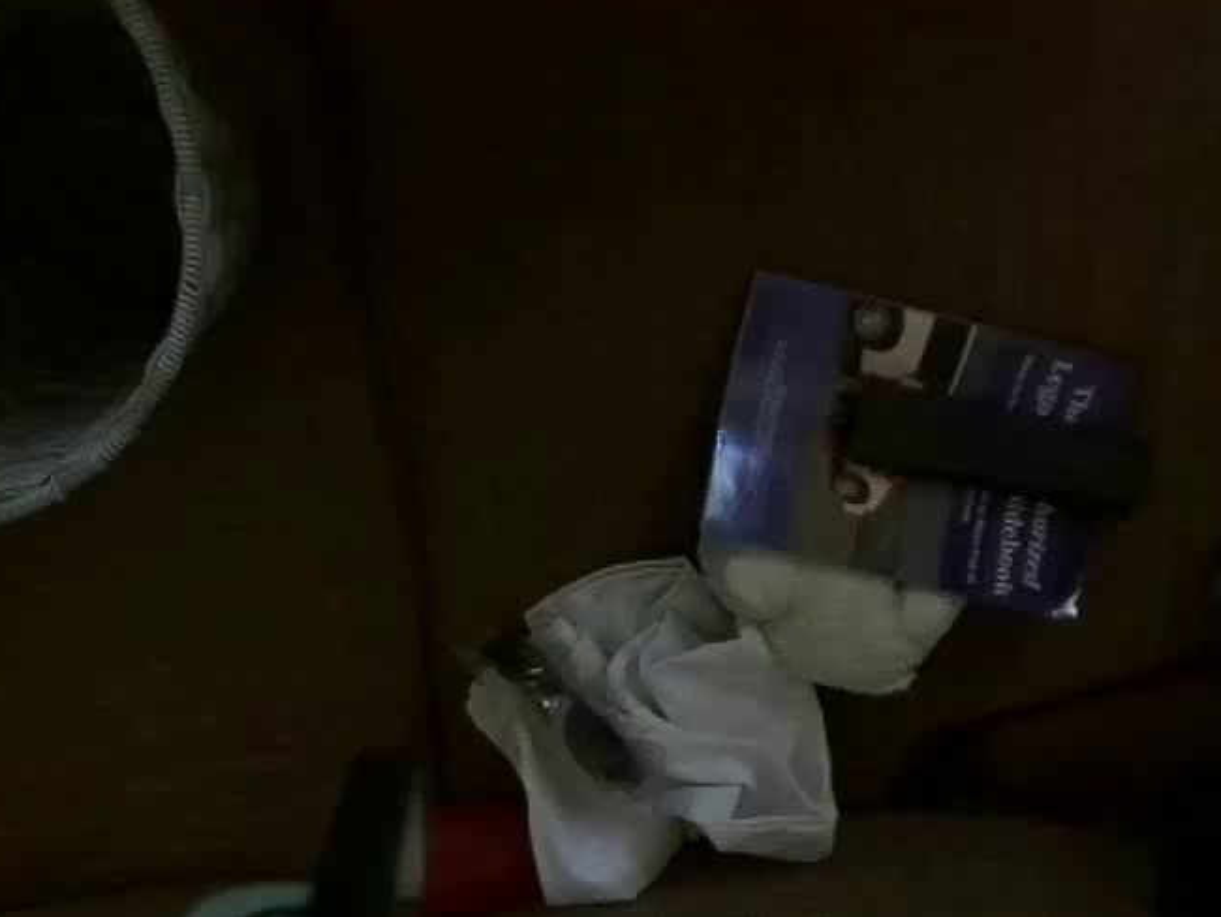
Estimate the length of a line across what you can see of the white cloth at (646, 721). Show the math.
Physical size ≈ 18.1 cm
Endpoints: (615, 569), (673, 852)
Size in the image = √((673 − 615)² + (852 − 569)²) = 289 px
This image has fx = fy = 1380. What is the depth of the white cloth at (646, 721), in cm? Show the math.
Distance from the camera = focal length × physical size ÷ size in the image = 1380 × 18.1 ÷ 289 = 86.4 cm
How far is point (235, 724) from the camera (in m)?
0.936
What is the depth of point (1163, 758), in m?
0.855
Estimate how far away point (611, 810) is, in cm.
85.6
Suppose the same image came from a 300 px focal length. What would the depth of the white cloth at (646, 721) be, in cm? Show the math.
Distance from the camera = focal length × physical size ÷ size in the image = 300 × 18.1 ÷ 289 = 18.8 cm
